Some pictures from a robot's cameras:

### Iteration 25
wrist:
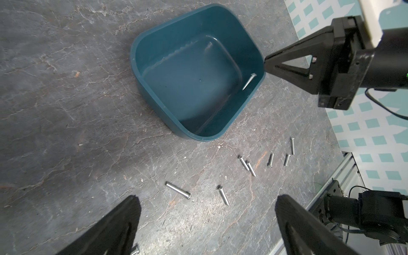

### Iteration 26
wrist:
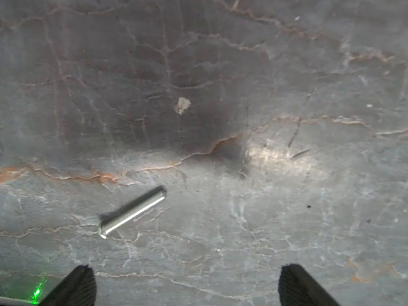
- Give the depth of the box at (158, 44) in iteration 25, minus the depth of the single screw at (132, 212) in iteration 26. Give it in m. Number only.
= 0.09
